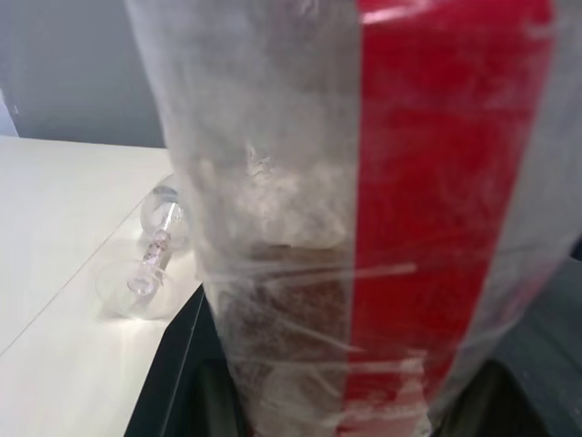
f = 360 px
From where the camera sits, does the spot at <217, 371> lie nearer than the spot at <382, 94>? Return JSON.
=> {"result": true}
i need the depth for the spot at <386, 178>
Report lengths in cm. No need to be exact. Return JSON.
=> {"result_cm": 8}
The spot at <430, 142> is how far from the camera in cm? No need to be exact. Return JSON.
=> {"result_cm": 8}
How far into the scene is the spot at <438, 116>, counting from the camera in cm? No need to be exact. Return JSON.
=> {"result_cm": 8}
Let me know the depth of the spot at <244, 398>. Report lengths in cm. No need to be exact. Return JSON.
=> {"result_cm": 7}
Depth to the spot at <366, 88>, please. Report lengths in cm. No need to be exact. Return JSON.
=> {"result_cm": 9}
